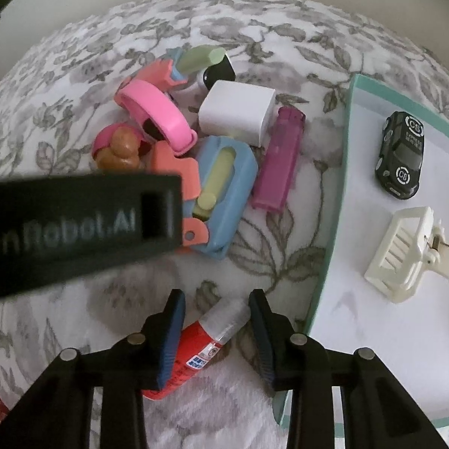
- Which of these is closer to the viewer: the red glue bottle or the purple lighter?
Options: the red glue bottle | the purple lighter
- the red glue bottle
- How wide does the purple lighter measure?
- 20 millimetres
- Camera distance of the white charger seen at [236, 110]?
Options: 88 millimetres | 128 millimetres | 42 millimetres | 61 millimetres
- 128 millimetres
